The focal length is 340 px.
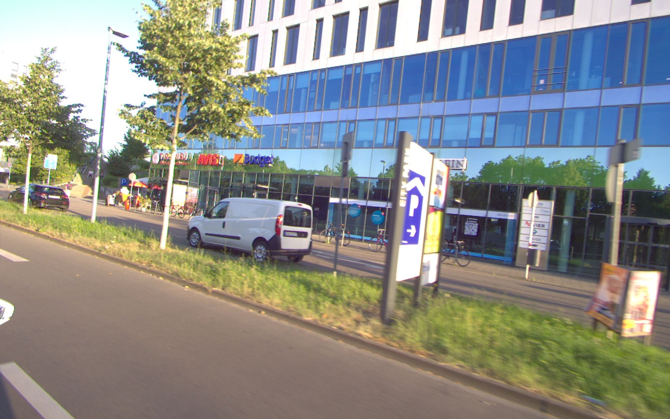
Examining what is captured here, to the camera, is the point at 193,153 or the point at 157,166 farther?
the point at 157,166

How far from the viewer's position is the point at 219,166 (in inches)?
1101

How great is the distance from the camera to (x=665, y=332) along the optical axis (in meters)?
7.19

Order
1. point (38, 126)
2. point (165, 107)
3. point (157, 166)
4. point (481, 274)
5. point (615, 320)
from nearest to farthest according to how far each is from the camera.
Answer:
point (615, 320), point (165, 107), point (481, 274), point (38, 126), point (157, 166)

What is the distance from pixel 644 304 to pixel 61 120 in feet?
64.7

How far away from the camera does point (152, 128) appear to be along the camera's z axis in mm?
10073

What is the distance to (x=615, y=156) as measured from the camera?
17.7 ft

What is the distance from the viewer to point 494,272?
1396 cm

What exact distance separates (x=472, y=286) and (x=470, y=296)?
4.69ft

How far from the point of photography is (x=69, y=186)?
37931 mm

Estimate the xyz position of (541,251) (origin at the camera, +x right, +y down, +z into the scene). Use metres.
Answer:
(9.12, 1.39, 15.33)

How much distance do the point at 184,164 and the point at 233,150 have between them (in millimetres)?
5998

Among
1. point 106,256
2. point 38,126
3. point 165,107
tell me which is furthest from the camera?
point 38,126

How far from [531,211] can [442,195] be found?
1052cm

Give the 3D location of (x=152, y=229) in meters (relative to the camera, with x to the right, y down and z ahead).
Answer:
(-9.21, 0.49, 17.21)

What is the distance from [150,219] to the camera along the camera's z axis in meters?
23.5

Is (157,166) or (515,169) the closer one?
(515,169)

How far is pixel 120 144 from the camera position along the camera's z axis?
5412cm

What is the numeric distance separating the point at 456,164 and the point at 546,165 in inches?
157

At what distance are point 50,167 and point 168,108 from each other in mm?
40367

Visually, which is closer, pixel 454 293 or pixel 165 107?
pixel 454 293

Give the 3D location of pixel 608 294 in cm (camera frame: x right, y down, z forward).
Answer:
(404, 108, 513)

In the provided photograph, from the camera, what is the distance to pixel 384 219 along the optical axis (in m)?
20.1
